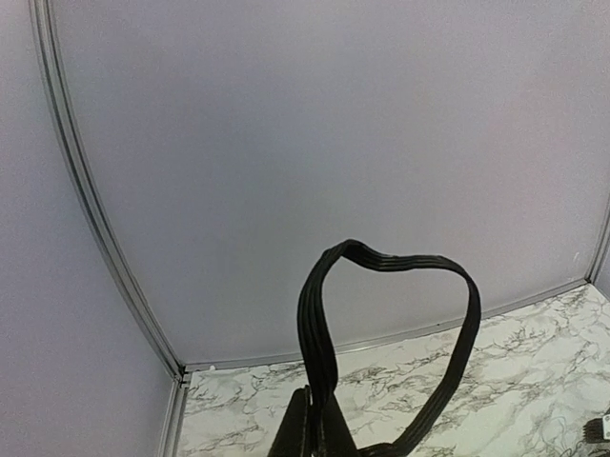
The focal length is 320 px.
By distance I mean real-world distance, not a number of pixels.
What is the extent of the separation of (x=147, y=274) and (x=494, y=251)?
733 mm

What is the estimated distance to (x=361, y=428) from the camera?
0.507m

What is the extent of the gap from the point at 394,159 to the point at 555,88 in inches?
15.19

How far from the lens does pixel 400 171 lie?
20.88 inches

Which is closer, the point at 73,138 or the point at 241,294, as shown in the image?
the point at 73,138

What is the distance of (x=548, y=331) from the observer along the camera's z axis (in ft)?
1.948

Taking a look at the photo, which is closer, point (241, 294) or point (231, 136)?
point (231, 136)

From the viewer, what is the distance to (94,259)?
0.503m

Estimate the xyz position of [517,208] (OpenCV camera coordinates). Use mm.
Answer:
(435, -56, 583)

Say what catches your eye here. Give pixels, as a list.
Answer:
- cable (381, 259)

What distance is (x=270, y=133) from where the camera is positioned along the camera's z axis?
484 mm

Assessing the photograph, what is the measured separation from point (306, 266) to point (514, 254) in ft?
1.564

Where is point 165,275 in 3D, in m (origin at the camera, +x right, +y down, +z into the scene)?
(-0.288, 0.081, 0.589)

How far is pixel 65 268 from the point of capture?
0.415 meters

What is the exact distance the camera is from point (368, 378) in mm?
608

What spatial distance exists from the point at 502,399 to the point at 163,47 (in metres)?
0.854

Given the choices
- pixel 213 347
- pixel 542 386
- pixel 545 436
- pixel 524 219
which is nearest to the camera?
pixel 545 436

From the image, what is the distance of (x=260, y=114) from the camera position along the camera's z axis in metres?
0.469
